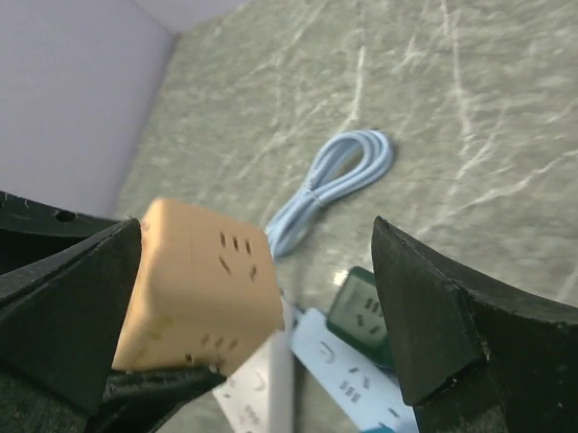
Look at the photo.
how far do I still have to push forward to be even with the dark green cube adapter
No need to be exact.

To be level with the dark green cube adapter, the gripper must still advance 3 centimeters.

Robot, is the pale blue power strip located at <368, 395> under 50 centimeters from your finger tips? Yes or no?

yes

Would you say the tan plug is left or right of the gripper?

The lateral correction needed for the tan plug is to the left.

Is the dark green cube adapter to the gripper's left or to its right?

Measured against the claw, the dark green cube adapter lies right.

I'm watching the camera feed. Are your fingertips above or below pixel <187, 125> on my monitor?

The fingertips appear below pixel <187, 125> in the photo.

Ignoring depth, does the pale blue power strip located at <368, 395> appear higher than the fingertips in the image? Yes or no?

No.

